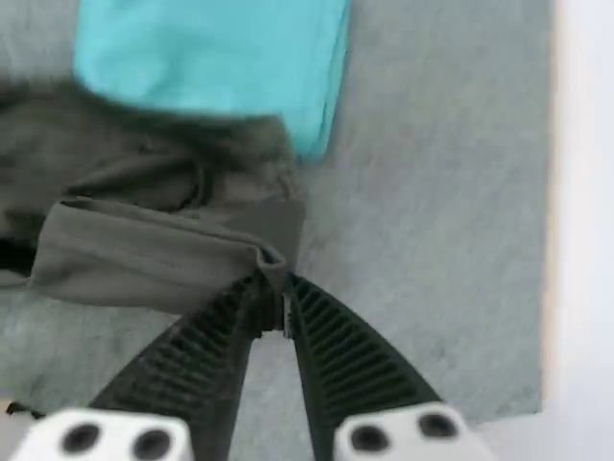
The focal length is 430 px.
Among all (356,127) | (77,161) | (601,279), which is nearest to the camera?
(77,161)

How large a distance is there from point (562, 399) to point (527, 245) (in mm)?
153

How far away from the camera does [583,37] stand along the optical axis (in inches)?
15.27

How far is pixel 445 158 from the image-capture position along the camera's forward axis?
1.195ft

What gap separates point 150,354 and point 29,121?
21.4 cm

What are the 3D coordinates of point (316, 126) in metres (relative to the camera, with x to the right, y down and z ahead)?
(0.009, -0.064, 0.283)

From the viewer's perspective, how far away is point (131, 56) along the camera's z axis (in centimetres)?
25.2

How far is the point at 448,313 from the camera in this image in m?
0.375

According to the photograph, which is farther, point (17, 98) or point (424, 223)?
point (424, 223)

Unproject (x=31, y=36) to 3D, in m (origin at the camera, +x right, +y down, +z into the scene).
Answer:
(-0.157, -0.109, 0.253)

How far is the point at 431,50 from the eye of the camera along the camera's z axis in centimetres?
35.3

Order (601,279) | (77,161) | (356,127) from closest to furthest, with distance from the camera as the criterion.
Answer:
(77,161)
(356,127)
(601,279)

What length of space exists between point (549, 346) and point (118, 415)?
44.1 cm

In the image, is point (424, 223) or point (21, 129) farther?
point (424, 223)

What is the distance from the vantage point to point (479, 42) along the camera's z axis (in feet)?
1.211

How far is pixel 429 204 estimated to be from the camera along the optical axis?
0.361 m

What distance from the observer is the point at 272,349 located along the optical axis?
1.045 ft

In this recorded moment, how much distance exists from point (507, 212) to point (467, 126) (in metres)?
0.087

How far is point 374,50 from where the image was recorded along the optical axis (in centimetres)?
33.5

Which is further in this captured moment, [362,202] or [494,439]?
[494,439]

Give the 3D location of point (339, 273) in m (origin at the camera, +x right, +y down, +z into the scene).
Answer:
(0.029, 0.038, 0.335)

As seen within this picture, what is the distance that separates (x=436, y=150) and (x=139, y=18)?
238mm

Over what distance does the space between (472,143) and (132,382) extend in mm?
351
